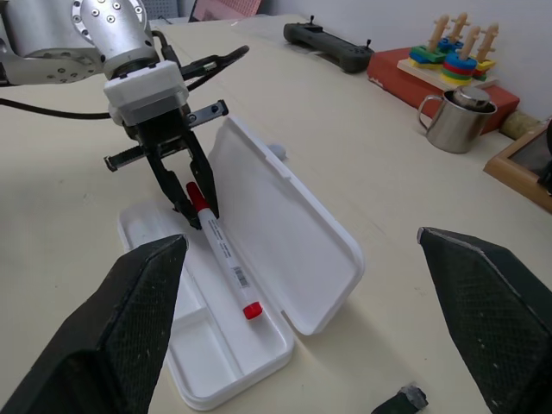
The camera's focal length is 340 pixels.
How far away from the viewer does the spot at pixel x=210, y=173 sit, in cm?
30.7 cm

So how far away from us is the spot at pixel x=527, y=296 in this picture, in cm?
6.2 cm

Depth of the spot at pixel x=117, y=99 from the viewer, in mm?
220 mm

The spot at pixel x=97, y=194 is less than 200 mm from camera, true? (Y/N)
N

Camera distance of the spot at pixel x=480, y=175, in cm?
48.1 cm

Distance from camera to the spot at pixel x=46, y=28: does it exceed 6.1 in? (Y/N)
Y

